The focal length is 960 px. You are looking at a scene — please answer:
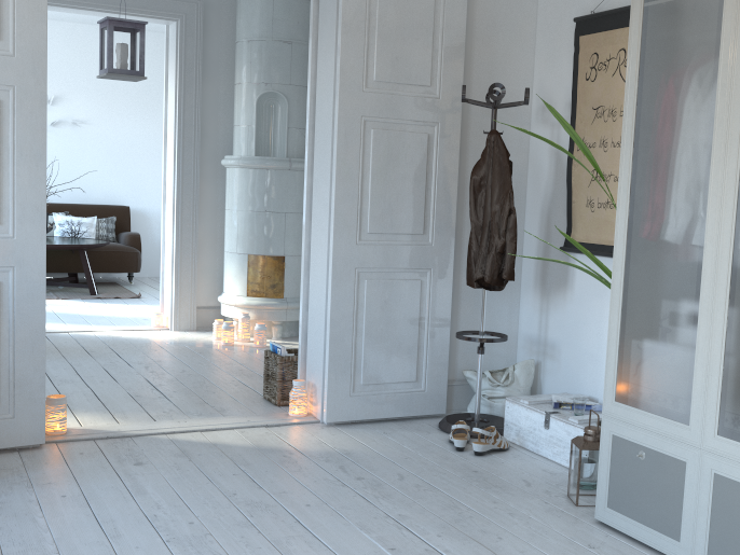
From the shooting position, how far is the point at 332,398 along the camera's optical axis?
4.60 m

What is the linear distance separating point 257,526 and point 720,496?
1.50 meters

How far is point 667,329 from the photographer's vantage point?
568 cm

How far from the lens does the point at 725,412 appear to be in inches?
193

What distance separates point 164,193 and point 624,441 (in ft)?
16.7

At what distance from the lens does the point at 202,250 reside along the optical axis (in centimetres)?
745

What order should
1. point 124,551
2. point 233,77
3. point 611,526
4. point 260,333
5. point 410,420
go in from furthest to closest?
point 233,77
point 260,333
point 410,420
point 611,526
point 124,551

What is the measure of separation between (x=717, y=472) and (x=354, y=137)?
2.36 m

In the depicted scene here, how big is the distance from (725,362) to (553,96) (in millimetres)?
1725

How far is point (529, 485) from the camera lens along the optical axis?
3788 mm

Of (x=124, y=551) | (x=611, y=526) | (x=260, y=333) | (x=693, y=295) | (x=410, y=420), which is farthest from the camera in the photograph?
(x=260, y=333)

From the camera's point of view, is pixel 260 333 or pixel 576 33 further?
pixel 260 333

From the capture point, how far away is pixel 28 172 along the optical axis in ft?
12.8

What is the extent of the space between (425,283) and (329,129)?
2.92 feet

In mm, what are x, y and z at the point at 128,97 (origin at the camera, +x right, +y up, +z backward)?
(-2725, 2038, -10985)

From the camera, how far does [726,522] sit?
111 inches

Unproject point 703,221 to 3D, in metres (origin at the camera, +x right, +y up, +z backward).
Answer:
(1.91, 0.32, -5.41)

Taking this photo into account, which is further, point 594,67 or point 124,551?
point 594,67

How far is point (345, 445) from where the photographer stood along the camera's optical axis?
14.1ft

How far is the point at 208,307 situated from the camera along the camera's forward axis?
7505mm

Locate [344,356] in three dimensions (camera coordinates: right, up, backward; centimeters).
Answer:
(-12, -38, -460)

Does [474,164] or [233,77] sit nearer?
[474,164]

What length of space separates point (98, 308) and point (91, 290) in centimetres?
97
